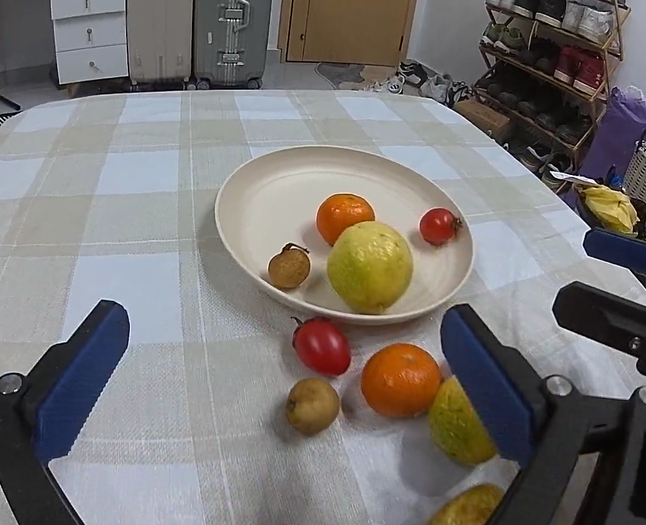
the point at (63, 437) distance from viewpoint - 0.06 metres
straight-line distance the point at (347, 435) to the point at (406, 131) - 0.41 metres
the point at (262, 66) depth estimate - 1.83 metres
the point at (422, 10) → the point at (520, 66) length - 1.61 metres
